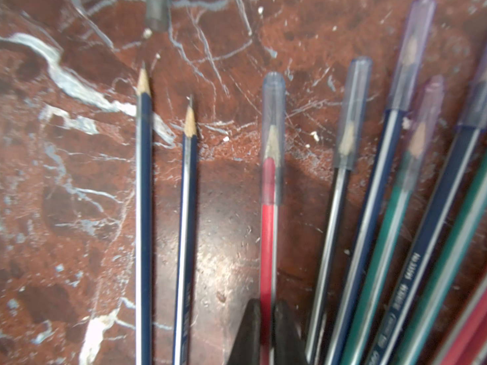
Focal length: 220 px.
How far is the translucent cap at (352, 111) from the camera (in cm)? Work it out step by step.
Actual span ≈ 4.6 cm
Opposite edges: (343, 167), (362, 56)
Span in pixels = √((362 - 343)² + (167 - 56)²) = 113 px
Distance from the camera = focal length · actual span / span in pixels = 220 · 4.6 / 113 = 9.0 cm
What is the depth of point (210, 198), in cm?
11.4
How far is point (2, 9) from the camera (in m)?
0.13
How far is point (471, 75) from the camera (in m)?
0.10
